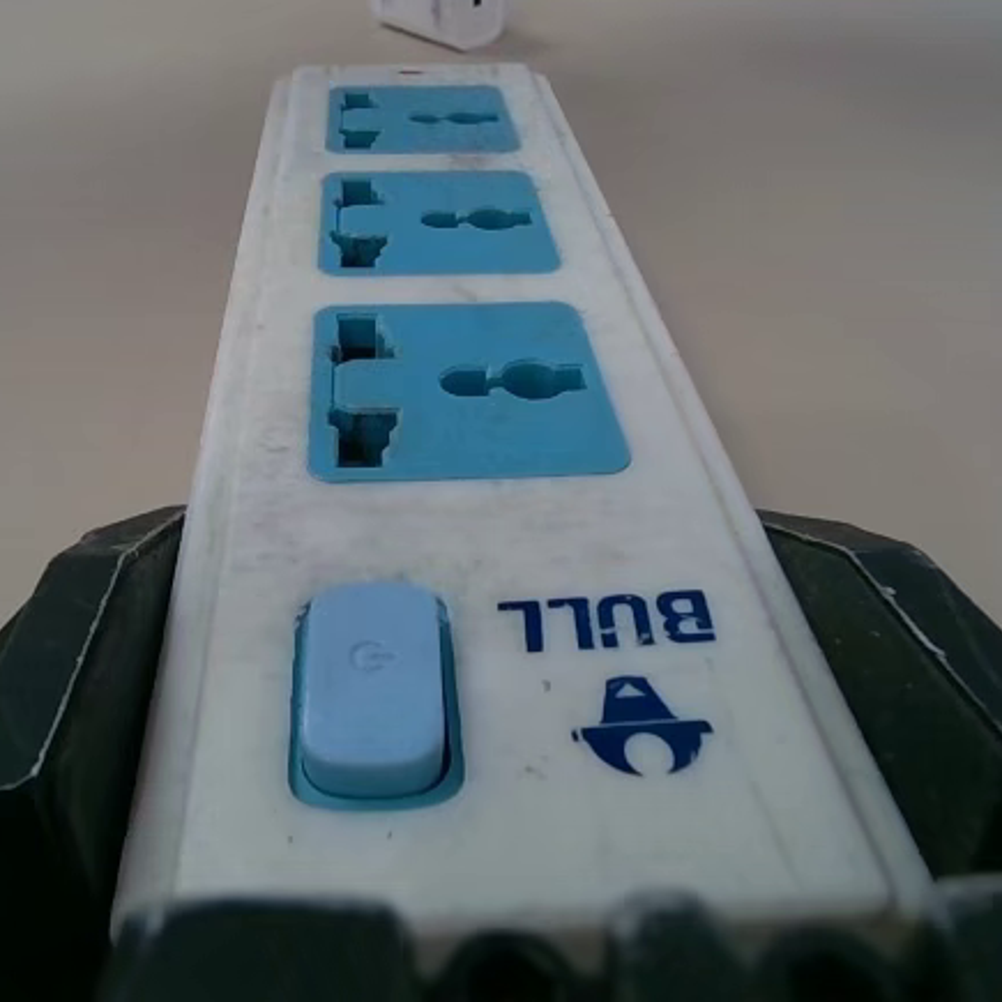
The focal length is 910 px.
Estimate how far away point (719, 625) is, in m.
0.074
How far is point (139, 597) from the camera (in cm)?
7.7
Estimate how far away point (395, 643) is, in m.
0.070
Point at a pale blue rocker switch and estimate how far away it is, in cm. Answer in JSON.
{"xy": [369, 689], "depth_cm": 6.8}
